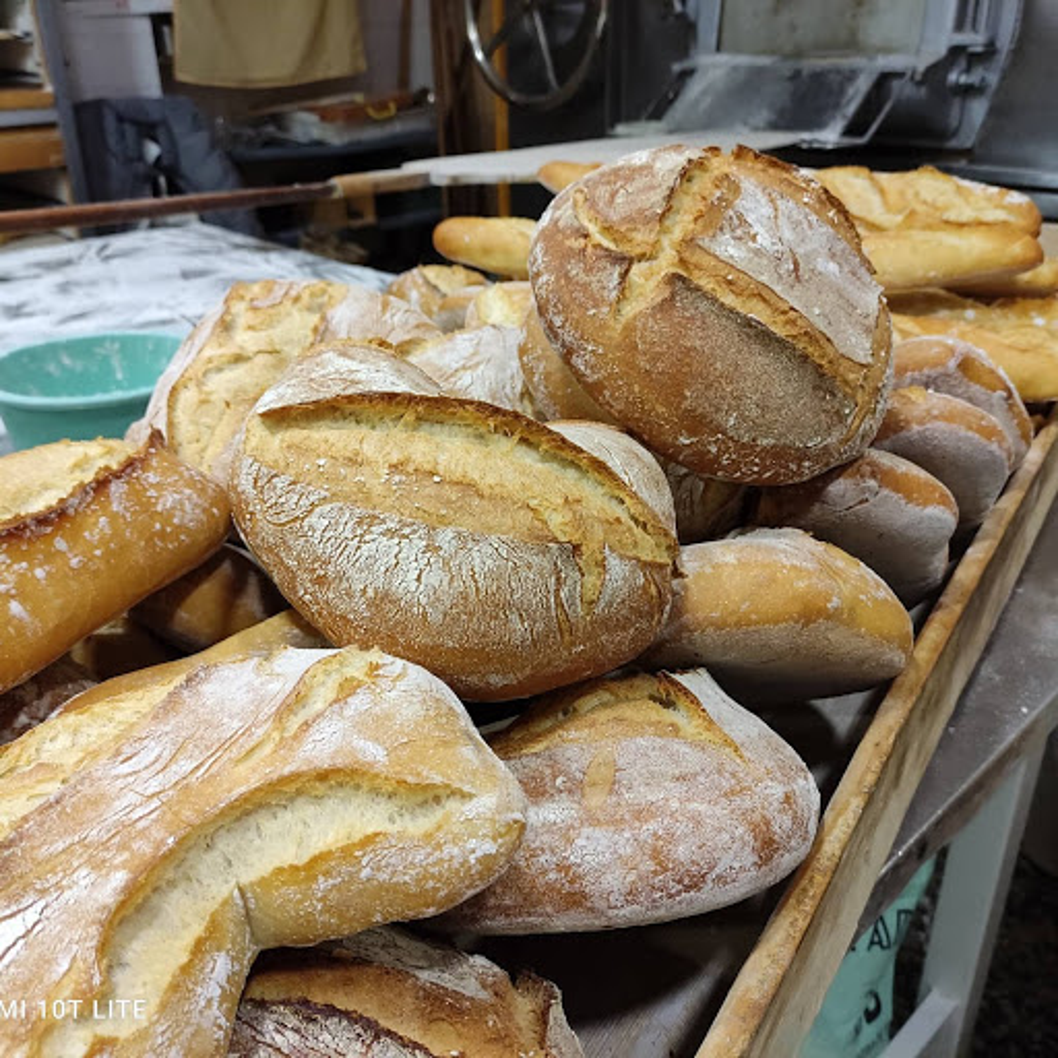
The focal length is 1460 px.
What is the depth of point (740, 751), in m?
0.73
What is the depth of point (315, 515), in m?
0.73
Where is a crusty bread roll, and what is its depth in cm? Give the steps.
Pixel: (451, 532)
Edges: (240, 445), (662, 618)
Apparent span = √((662 - 240)² + (618 - 445)²) = 456 px
Physical span ≈ 23.0 cm
Depth = focal length · physical span / apparent span = 1460 · 23.0 / 456 = 73.6 cm
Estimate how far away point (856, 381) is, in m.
0.86
